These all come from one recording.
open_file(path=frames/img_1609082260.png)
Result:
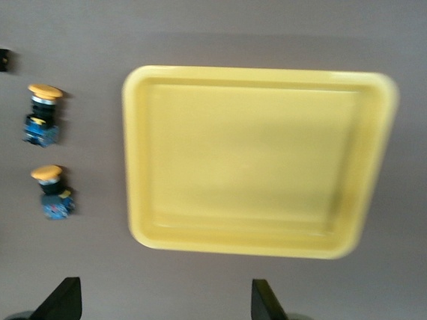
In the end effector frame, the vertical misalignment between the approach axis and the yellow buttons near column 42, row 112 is 12.4 cm up.
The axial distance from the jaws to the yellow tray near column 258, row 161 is 25.8 cm.
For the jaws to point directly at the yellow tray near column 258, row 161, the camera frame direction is up.
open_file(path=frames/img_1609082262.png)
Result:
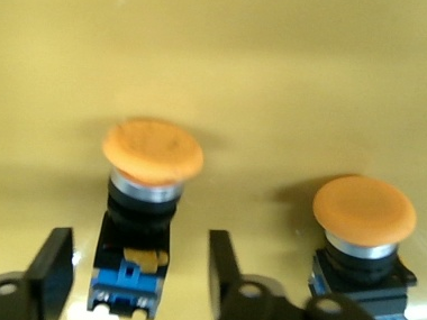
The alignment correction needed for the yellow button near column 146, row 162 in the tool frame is 0.1 cm to the right and 3.4 cm up.
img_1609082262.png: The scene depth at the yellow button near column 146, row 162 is 16.6 cm.
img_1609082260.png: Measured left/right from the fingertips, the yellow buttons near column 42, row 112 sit 18.1 cm to the left.
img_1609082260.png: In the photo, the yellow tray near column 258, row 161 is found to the right of the gripper.
